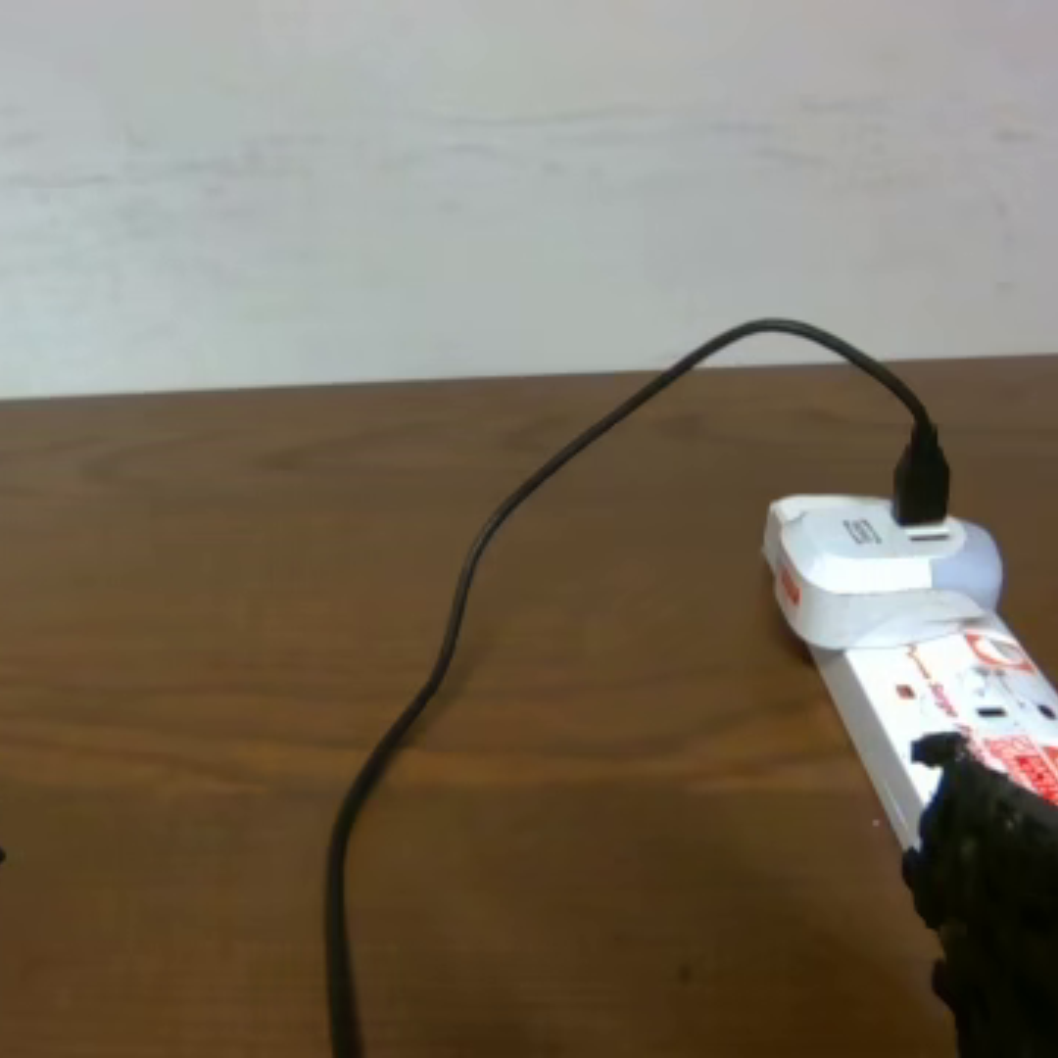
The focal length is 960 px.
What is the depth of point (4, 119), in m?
0.551
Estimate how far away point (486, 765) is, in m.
0.329
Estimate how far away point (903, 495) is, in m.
0.330
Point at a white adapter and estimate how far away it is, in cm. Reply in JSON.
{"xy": [886, 586], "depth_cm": 32.0}
